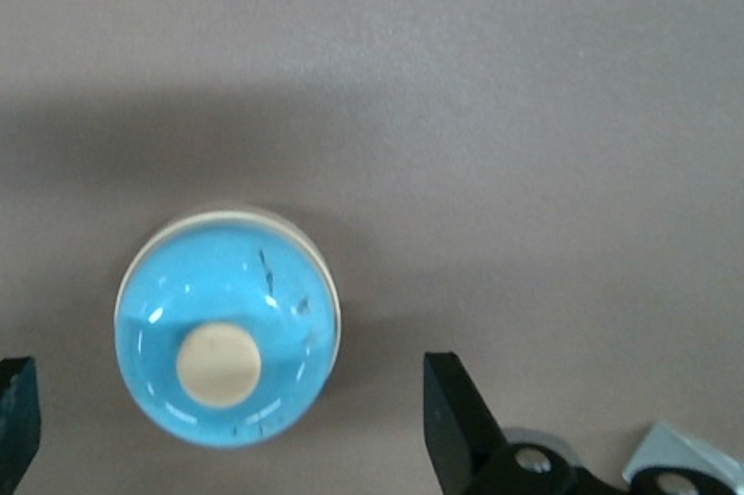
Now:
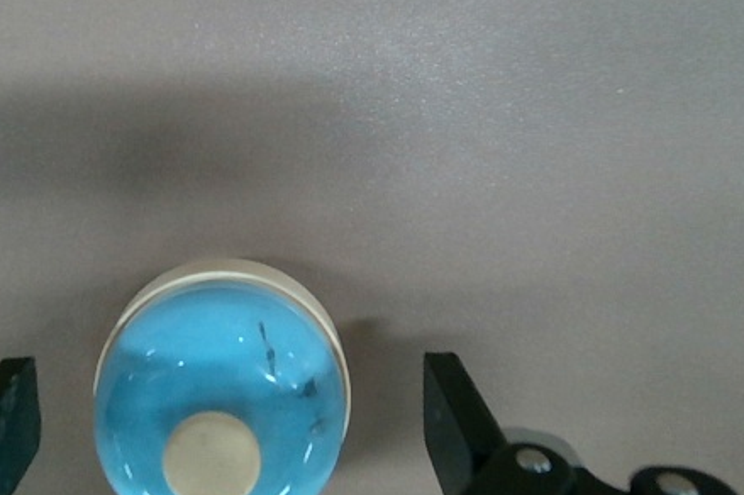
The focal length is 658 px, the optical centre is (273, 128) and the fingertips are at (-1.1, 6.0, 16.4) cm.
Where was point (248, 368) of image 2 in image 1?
[249, 290]
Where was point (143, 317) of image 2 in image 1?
[155, 253]
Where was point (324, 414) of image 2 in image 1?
[315, 329]
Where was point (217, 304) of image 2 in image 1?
[222, 238]
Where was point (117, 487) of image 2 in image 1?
[141, 403]
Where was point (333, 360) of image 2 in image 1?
[324, 285]
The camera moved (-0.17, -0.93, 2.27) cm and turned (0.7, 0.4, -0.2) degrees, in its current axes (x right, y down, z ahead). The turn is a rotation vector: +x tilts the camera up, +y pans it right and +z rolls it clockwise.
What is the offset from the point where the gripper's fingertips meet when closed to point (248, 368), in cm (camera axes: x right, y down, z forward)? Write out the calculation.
Match in image 1: (249, 290)
Lens distortion: small
With the camera's turn undone = (249, 290) rotated by (-0.7, -0.4, 0.2) degrees = (244, 299)
Parallax in y = 299 - 368 = -69 px
Pixels from centre = 299 - 128 = 171 px
Depth = (focal length * move down - pixels from centre * move ahead) / parallax = (658 * (-0.93) - 171 * 2.27) / (-69) = (-611.94 - 388.17) / (-69) = -1000.11 / (-69) = 14.5 cm
Right of the camera = (x - centre x) * depth / focal length = (248 - 273) * 14.5 / 658 = -0.6 cm
Down from the camera = (y - centre y) * depth / focal length = (368 - 128) * 14.5 / 658 = 5.3 cm
From the fingertips = (right, down, depth) - fingertips = (-0.6, 5.3, 14.5) - (-1.1, 6.0, 16.4) = (0.5, -0.7, -1.9) cm
Between the fingers? yes
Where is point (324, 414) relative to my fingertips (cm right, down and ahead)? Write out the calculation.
Match in image 1: (315, 329)
Lens distortion: small
With the camera's turn undone = (315, 329) rotated by (-0.7, -0.4, 0.2) degrees = (310, 338)
Parallax in y = 338 - 414 = -76 px
Pixels from centre = 338 - 128 = 210 px
Depth = (focal length * move down - pixels from centre * move ahead) / parallax = (658 * (-0.93) - 210 * 2.27) / (-76) = (-611.94 - 476.7) / (-76) = -1088.64 / (-76) = 14.3 cm
Right of the camera = (x - centre x) * depth / focal length = (324 - 273) * 14.3 / 658 = 1.1 cm
Down from the camera = (y - centre y) * depth / focal length = (414 - 128) * 14.3 / 658 = 6.2 cm
From the fingertips = (right, down, depth) - fingertips = (1.1, 6.2, 14.3) - (-1.1, 6.0, 16.4) = (2.2, 0.2, -2.1) cm
Between the fingers? maybe
